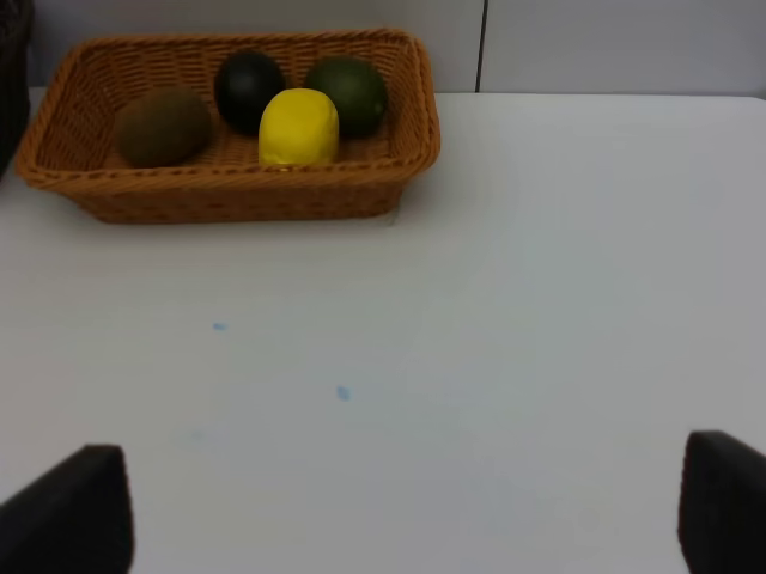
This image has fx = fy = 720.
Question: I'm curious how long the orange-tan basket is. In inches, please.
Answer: About 11 in

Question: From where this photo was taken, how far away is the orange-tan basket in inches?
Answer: About 20 in

